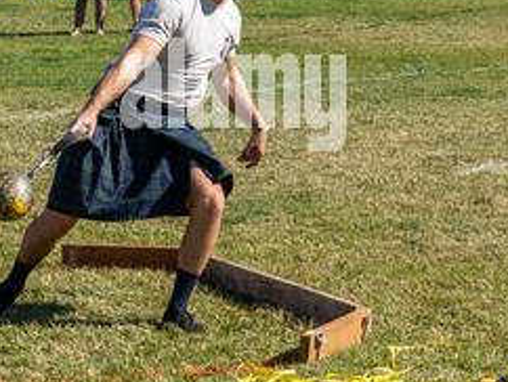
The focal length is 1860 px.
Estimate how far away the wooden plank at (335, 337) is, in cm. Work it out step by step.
Opposite edges: (298, 353), (371, 318)
Actual size ≈ 29.5 cm
Size in pixels = √((371 - 298)² + (353 - 318)²) = 81 px
Depth = focal length · actual size / size in pixels = 1860 · 29.5 / 81 = 677.4 cm
